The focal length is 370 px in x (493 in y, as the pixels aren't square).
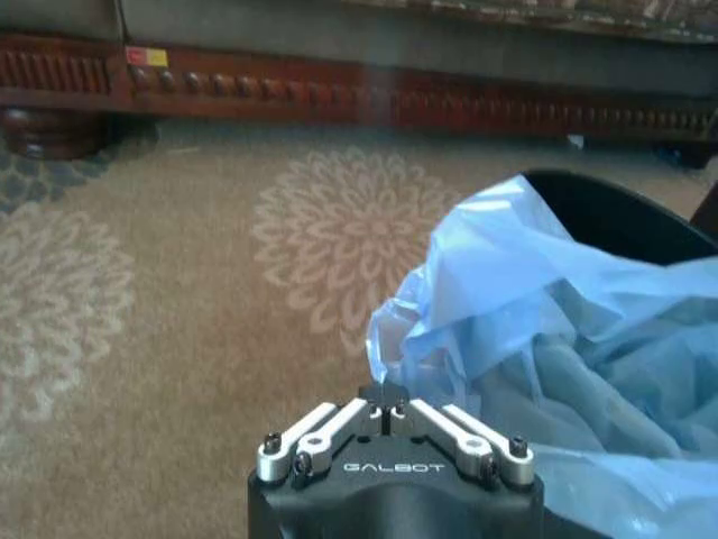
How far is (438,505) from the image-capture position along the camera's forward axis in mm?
114

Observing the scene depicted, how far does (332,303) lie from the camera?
54.4cm

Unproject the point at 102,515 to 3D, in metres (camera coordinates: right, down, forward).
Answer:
(-0.243, 0.169, 0.335)

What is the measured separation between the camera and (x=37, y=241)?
0.511 metres

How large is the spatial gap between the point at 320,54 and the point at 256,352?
41.1 centimetres

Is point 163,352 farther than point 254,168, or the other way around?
point 254,168

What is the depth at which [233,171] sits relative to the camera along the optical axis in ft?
2.282

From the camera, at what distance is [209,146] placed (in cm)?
72.9

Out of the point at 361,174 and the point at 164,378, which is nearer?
the point at 164,378

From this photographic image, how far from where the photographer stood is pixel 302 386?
0.454m

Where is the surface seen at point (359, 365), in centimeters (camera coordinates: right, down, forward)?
(-0.8, 9.2, 48.7)

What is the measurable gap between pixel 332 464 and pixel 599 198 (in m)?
0.309

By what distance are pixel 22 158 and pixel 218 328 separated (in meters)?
0.448

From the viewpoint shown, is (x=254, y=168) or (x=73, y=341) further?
(x=254, y=168)

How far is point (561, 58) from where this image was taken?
0.777m

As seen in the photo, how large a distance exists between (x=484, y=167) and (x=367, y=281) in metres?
0.454

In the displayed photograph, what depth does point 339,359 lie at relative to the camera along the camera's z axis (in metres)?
0.487

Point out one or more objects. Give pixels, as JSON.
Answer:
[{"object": "wrinkled garbage bag", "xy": [560, 326]}]
